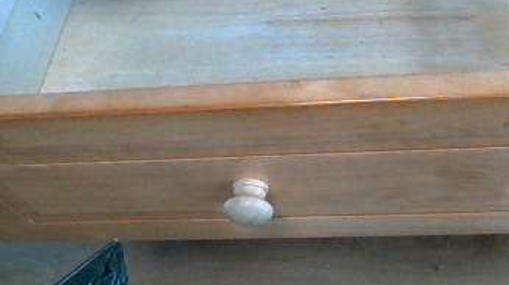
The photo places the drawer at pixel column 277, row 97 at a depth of 0.245 m.
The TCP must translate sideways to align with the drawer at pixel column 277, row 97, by 0.021 m to the left.
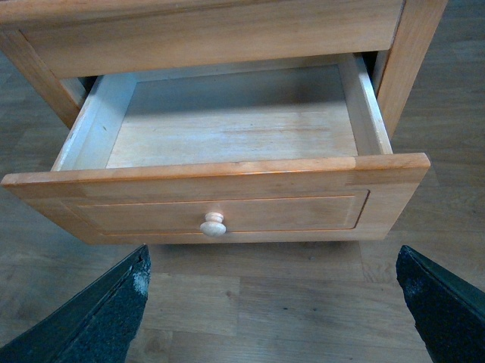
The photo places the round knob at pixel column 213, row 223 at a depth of 0.298 m.
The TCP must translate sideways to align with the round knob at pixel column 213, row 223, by 0.038 m to the left.
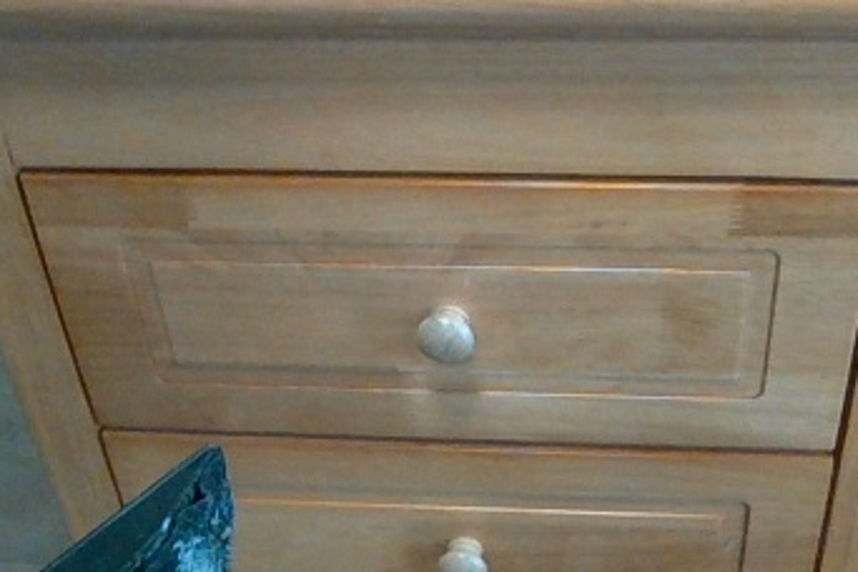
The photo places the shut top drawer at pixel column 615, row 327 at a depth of 0.452 m.
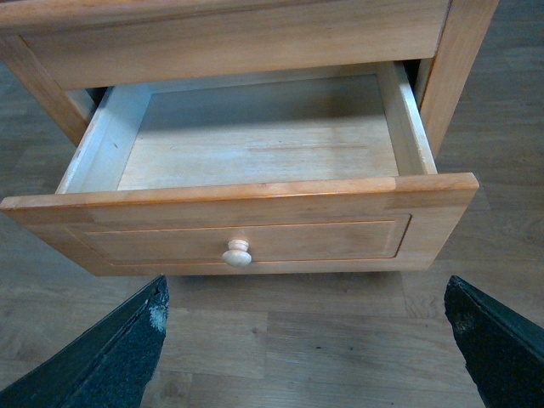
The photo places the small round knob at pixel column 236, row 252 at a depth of 0.299 m.
